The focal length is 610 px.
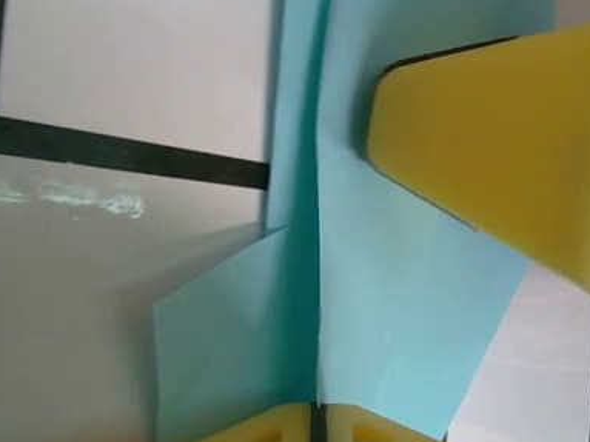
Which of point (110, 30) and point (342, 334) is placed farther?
point (342, 334)

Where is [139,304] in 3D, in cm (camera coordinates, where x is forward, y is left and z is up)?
(7.8, 2.0, -1.0)

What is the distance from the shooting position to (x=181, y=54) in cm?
7.9

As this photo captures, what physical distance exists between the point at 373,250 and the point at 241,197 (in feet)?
0.103

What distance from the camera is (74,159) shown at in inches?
2.76

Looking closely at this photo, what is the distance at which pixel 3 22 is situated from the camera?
0.064 meters

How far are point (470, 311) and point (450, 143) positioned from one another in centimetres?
6.3

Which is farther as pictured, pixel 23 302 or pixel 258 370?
pixel 258 370

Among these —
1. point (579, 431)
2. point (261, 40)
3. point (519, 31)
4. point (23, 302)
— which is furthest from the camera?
point (579, 431)

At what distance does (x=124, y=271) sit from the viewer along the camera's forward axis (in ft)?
0.248

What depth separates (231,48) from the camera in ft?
0.278

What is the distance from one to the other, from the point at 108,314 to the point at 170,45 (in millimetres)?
35

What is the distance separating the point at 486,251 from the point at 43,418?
10.1 cm

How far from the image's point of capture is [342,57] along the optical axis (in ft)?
0.320

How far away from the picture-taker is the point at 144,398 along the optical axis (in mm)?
79

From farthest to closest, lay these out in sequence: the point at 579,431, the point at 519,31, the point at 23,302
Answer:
the point at 579,431 → the point at 519,31 → the point at 23,302

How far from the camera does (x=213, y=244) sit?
8.5cm

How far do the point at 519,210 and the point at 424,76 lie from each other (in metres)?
0.024

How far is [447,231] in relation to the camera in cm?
12.6

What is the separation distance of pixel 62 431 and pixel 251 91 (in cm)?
5.1

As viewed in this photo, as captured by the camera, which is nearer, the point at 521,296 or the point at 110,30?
the point at 110,30

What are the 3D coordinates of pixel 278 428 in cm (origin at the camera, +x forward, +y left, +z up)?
(8.3, 0.2, -2.8)

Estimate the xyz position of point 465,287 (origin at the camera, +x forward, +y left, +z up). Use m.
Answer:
(0.133, -0.038, -0.015)
